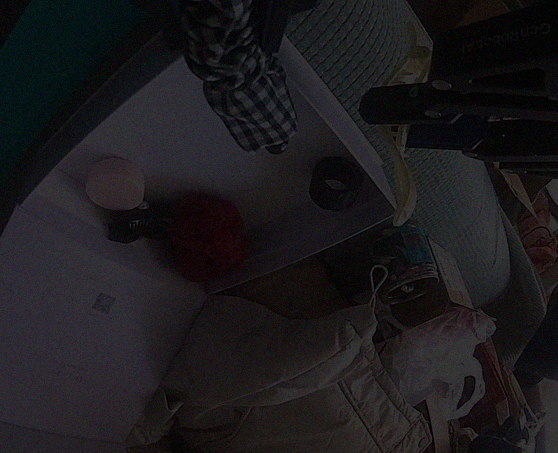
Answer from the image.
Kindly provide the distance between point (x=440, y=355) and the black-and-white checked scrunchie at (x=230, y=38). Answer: 18.3 inches
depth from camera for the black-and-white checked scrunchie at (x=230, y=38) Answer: 3.6 inches
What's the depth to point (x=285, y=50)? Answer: 8.0 inches
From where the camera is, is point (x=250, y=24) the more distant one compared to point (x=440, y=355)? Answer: no
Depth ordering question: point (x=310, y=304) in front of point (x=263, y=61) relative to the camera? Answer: no
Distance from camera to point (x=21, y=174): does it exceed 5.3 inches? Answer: yes
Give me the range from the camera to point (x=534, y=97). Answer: 3.9 inches
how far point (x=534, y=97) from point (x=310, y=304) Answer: 15.2 inches
